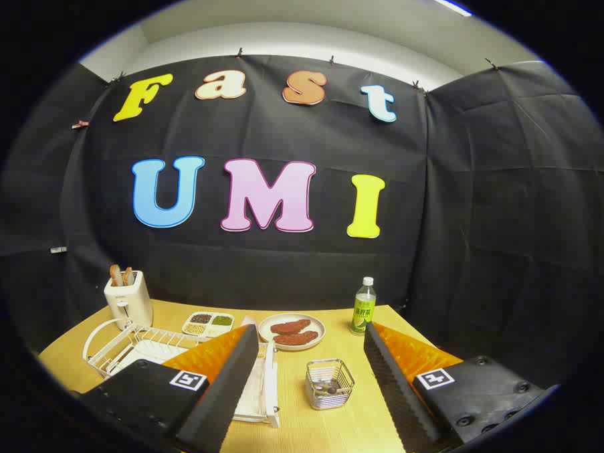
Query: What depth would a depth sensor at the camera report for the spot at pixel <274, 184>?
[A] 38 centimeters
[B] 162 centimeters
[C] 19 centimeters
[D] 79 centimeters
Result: [D] 79 centimeters
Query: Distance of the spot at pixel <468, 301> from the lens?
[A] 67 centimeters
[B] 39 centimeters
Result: [A] 67 centimeters
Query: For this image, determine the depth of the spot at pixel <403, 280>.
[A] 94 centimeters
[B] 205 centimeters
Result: [A] 94 centimeters
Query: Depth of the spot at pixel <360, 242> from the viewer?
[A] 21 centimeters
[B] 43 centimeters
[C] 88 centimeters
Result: [C] 88 centimeters
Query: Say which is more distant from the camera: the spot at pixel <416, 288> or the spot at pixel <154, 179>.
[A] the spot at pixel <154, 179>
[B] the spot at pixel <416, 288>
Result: [B] the spot at pixel <416, 288>
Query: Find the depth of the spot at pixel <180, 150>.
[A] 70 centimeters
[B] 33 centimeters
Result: [A] 70 centimeters
